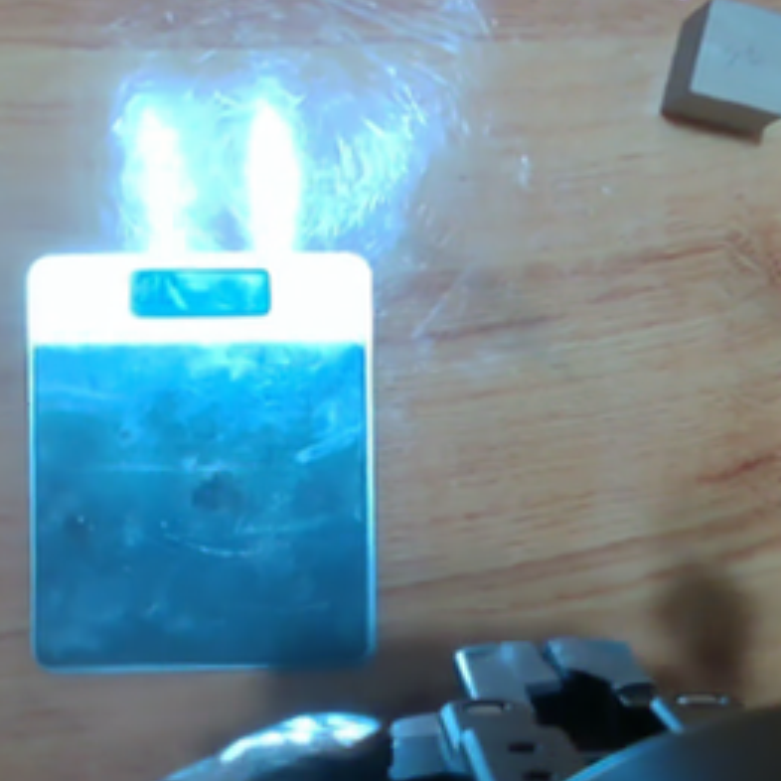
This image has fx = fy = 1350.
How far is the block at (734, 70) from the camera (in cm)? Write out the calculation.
True size: about 3.5 cm
Opposite edges: (721, 125), (751, 6)
Apparent size = sqrt((751 - 721)^2 + (125 - 6)^2) = 123 px
Distance from the camera = focal length * true size / apparent size = 1350 * 3.5 / 123 = 38.4 cm
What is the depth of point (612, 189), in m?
0.426
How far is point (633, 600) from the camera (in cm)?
42.4
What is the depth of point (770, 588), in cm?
42.6
